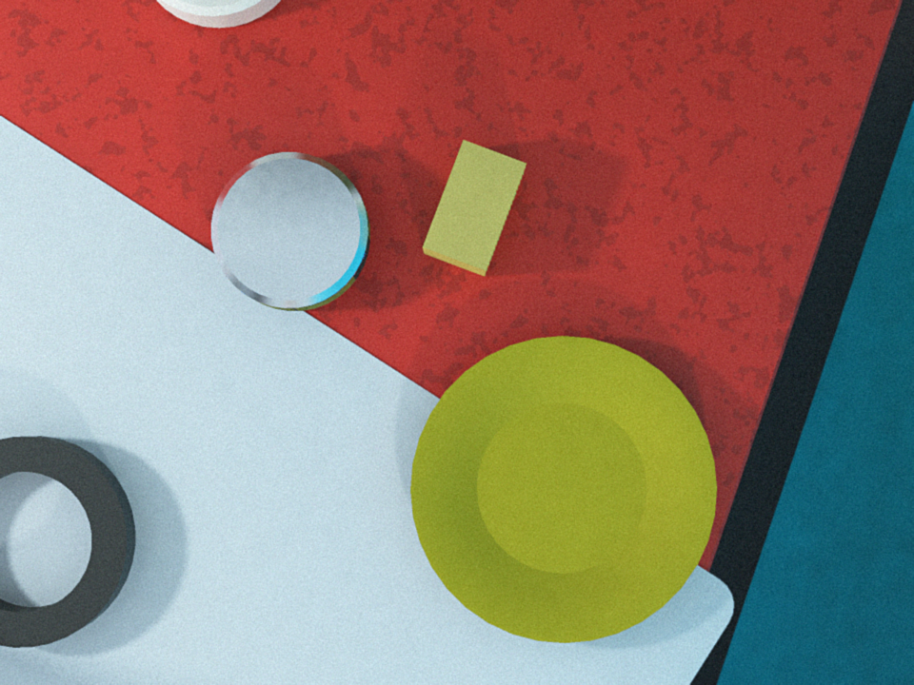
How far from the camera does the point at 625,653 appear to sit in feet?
2.921

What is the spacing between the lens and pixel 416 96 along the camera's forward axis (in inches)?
35.62

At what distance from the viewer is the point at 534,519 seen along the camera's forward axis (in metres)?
0.889

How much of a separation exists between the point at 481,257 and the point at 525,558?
16.9 centimetres

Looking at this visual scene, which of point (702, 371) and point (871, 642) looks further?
point (871, 642)

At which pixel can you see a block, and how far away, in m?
(473, 207), 0.866 m

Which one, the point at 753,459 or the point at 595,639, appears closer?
the point at 595,639

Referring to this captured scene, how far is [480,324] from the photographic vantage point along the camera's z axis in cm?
89.9

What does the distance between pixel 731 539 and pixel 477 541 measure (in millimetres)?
910

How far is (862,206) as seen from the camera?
5.767 feet

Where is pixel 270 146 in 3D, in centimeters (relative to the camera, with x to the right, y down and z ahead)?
(-10.5, -11.1, 90.3)

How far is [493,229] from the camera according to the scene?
34.08 inches

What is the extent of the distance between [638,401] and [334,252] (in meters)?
0.186

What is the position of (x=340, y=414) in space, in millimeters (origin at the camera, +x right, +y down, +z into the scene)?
(-65, 40, 896)

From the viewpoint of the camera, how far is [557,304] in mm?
900

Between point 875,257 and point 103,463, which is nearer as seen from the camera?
point 103,463

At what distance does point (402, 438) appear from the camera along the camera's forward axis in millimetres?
895

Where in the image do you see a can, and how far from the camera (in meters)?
[290,231], 0.865 meters

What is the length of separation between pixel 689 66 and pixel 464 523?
11.29 inches
